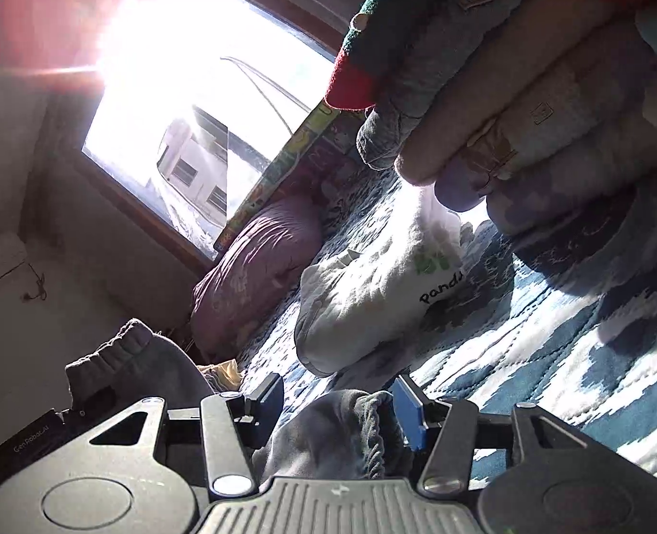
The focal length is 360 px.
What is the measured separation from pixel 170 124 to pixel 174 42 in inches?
19.67

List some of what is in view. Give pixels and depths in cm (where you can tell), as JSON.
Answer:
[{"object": "folded white panda garment", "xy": [381, 289], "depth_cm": 32.0}, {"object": "ribbed grey cuff", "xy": [121, 352]}, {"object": "grey garment", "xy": [342, 428]}]

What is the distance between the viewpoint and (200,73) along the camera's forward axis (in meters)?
1.632

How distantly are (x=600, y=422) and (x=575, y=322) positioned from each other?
0.066 metres

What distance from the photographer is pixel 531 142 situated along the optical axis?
0.680 ft

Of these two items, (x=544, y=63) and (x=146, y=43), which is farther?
(x=146, y=43)

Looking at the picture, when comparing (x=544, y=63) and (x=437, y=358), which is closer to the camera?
(x=544, y=63)

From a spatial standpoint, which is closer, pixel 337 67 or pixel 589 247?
pixel 589 247

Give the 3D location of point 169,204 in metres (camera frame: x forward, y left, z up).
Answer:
(1.950, 0.933, 0.381)

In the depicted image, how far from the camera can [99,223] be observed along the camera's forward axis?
2061 millimetres

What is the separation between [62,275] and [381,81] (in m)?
2.762

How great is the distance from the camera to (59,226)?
2.117 meters

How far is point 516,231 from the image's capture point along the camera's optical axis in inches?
10.47

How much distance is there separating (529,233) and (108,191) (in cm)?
237.1

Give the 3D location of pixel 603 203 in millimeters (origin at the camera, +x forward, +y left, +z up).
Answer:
(192, -189, 49)

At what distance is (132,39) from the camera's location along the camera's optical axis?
1.579 m

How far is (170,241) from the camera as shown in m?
2.038

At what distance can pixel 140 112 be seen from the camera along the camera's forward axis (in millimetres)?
1784
